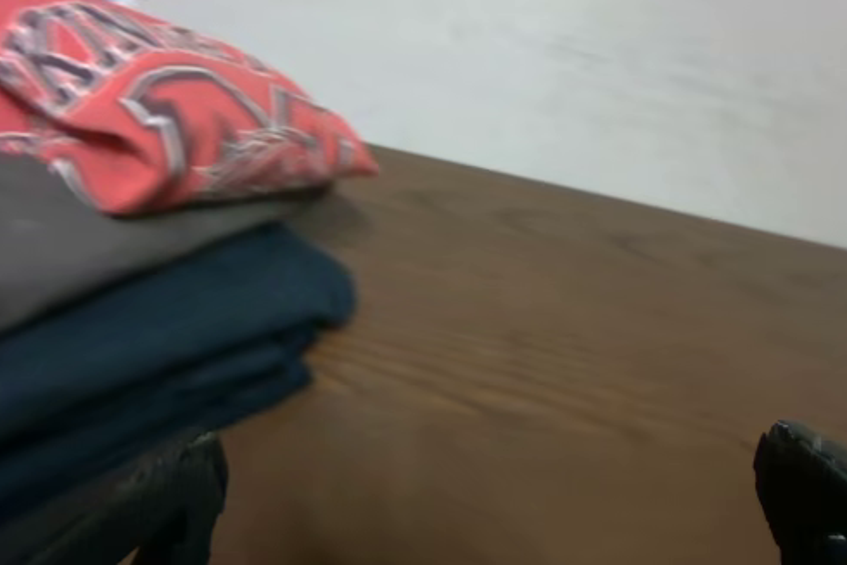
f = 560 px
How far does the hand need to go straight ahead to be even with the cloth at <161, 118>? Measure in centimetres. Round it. approx. 17 centimeters
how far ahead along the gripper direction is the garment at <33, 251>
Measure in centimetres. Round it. approx. 11 centimeters
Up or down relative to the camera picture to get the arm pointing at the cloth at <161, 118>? up
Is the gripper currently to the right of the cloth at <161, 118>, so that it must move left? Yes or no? yes
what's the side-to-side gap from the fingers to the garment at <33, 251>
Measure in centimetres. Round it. left 17 centimeters
